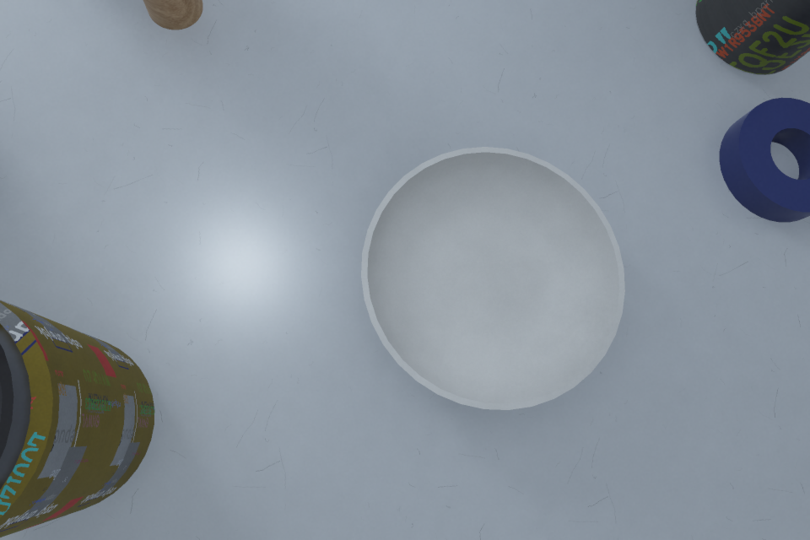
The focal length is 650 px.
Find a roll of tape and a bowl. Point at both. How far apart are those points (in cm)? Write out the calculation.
Roll of tape: at (758, 166), depth ≈ 37.1 cm
Bowl: at (493, 278), depth ≈ 35.1 cm
Difference in the image plane ≈ 16.5 cm
Depth difference = 37.1 - 35.1 = 2.0 cm
Total distance = sqrt(difference in the image plane^2 + depth difference^2) = sqrt(16.5^2 + 2.0^2) = 16.6 cm
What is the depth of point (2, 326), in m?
0.19
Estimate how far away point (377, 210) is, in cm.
32.5
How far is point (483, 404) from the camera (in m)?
0.31
